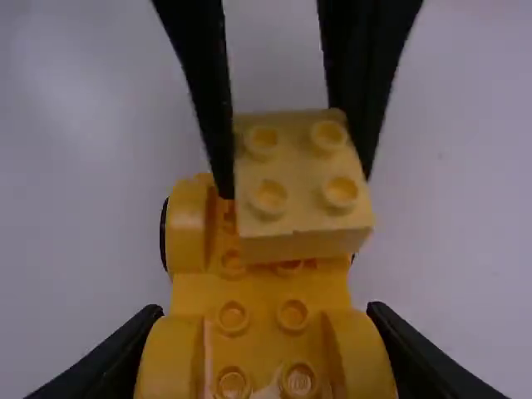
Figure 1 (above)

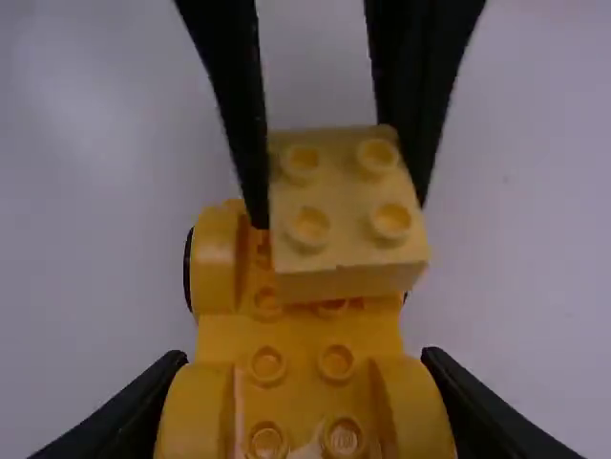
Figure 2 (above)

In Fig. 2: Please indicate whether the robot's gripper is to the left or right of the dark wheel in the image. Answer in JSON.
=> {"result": "right"}
